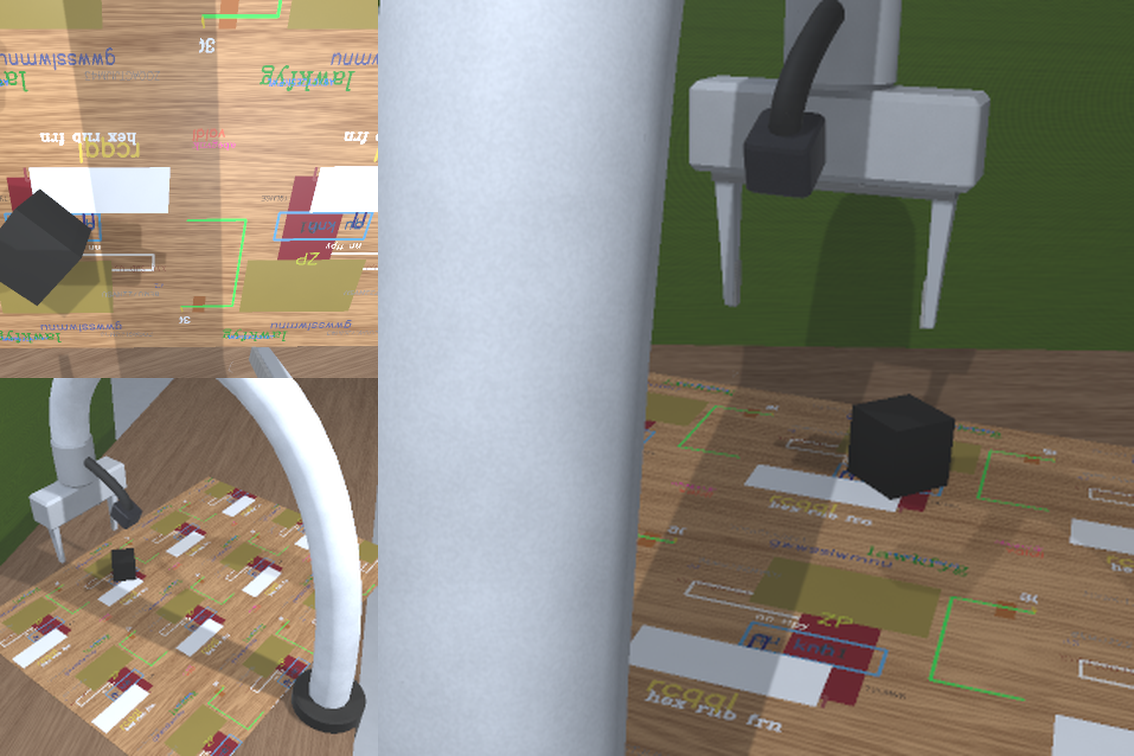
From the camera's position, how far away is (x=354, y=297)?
0.679 feet

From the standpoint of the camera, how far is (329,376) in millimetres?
224

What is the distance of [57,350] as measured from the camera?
17.6 centimetres

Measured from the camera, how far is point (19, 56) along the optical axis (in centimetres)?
13.6

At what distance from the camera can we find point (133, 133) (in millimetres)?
154

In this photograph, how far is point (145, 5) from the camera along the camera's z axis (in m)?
0.14

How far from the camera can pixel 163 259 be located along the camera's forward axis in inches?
6.86

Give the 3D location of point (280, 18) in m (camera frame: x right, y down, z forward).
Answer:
(0.037, -0.074, 0.157)

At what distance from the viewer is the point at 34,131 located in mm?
144

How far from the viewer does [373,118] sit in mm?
178
